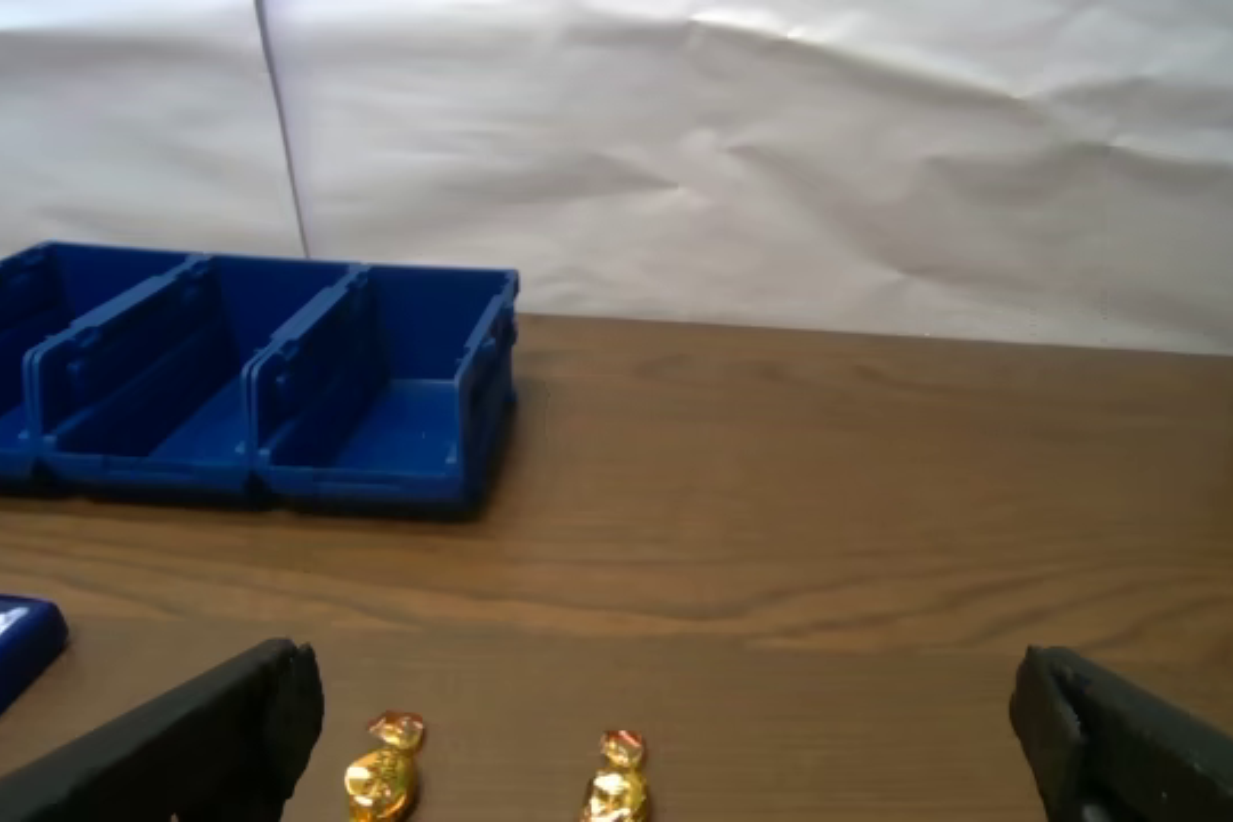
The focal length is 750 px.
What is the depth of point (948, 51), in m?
0.52
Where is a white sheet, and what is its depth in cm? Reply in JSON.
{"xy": [1005, 170], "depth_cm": 55.5}
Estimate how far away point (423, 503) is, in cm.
36.2
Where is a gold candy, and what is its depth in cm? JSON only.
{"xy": [382, 777], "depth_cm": 24.2}
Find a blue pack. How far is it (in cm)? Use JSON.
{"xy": [5, 629], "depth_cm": 27.3}
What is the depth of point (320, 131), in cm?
53.5
